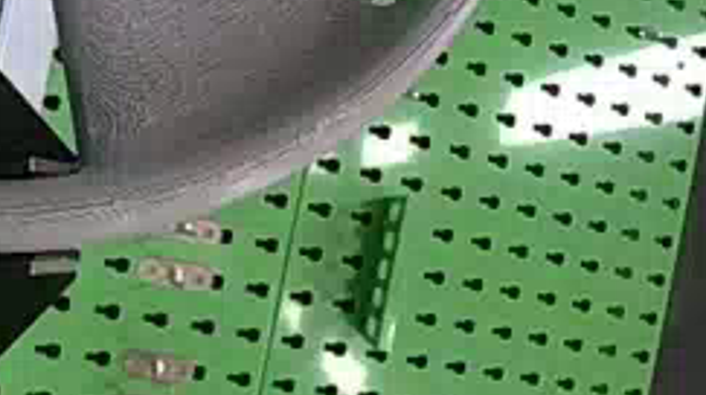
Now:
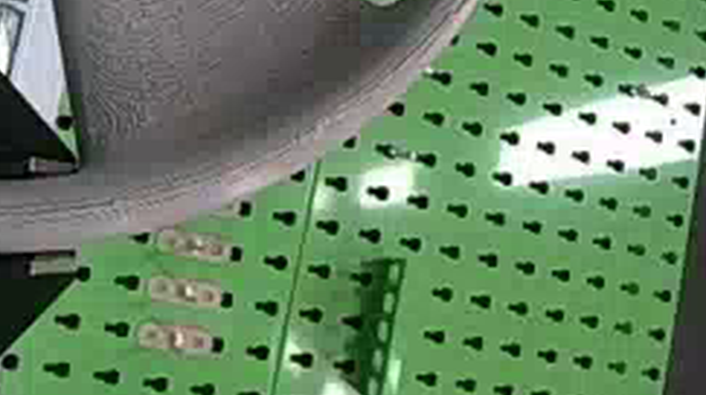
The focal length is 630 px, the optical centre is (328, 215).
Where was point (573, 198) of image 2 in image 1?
[577, 142]
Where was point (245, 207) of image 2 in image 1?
hidden
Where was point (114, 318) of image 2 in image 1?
[114, 253]
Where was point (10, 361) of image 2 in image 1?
hidden
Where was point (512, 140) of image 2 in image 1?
[516, 81]
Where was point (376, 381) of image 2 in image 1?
[375, 321]
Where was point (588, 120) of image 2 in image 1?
[594, 62]
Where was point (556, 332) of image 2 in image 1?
[555, 275]
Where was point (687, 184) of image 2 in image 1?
[692, 130]
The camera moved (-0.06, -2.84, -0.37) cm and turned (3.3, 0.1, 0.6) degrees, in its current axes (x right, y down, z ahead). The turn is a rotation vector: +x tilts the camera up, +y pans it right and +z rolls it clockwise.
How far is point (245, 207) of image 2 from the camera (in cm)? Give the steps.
Match in image 1: hidden, so can't triangulate
Depth by eye ≈ 69.3 cm
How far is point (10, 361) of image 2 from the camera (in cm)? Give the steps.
Match in image 1: hidden, so can't triangulate
Depth by eye ≈ 63.3 cm
